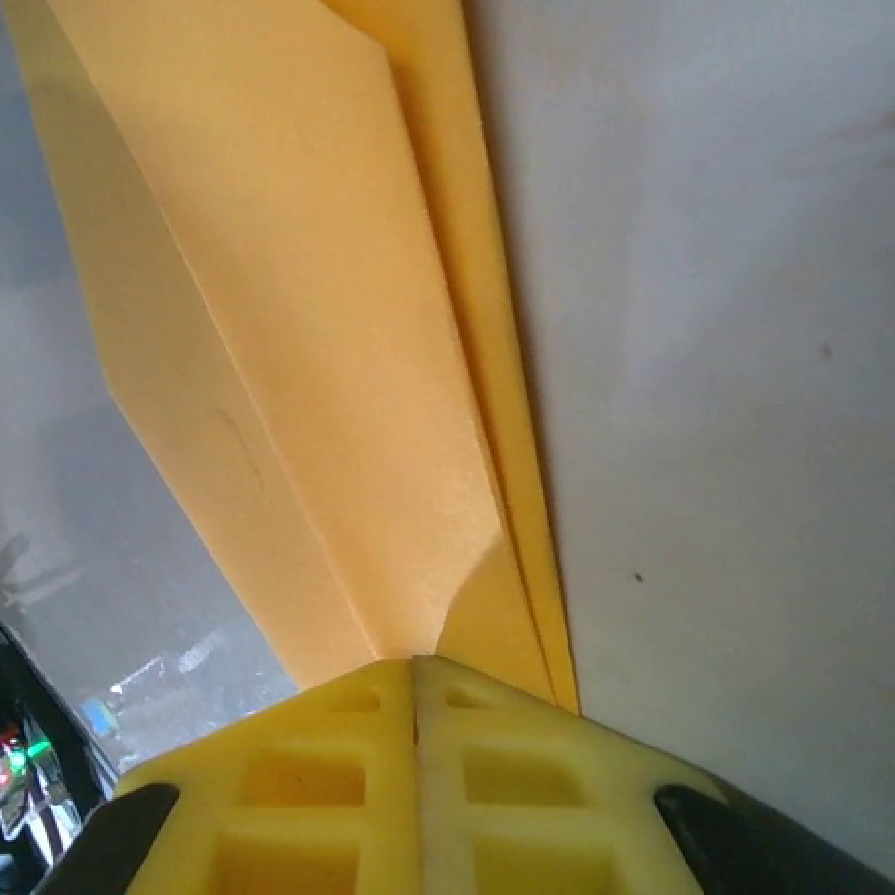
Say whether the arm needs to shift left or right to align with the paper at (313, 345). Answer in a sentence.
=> Measured against the claw, the paper at (313, 345) lies left.
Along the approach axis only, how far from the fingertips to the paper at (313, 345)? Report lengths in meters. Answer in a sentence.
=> Counting only the direction the gripper points, the paper at (313, 345) is ahead of the jaw tips by 0.011 meters.
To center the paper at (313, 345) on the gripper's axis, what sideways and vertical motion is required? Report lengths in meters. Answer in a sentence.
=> To line the gripper up with the paper at (313, 345) in its own frame, it should move 0.012 meters to the left and 0.042 meters up.
